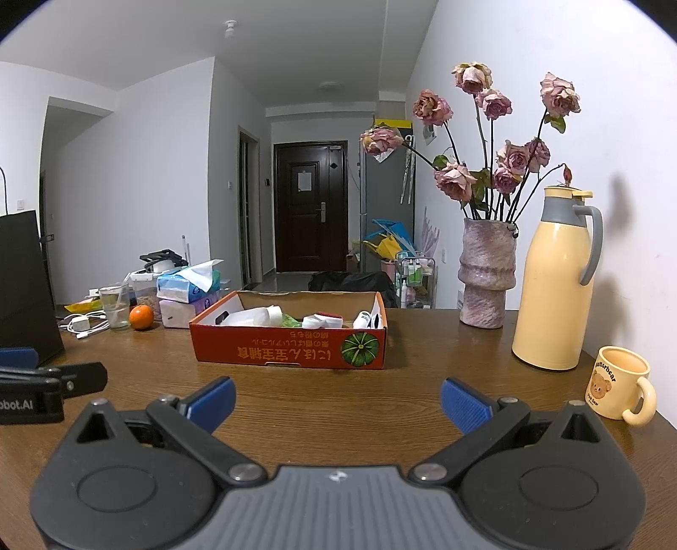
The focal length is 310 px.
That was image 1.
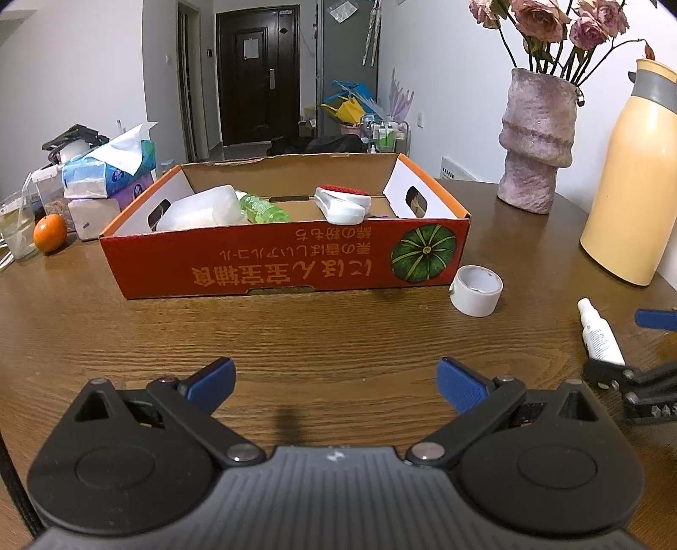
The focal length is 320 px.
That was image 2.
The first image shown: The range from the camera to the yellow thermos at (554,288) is 0.4 metres.
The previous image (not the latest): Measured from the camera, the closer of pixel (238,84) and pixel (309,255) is pixel (238,84).
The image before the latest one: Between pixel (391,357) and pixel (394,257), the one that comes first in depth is pixel (391,357).
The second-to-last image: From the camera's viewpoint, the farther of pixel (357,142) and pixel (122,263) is pixel (357,142).
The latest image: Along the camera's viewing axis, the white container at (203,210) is 0.3 metres out.
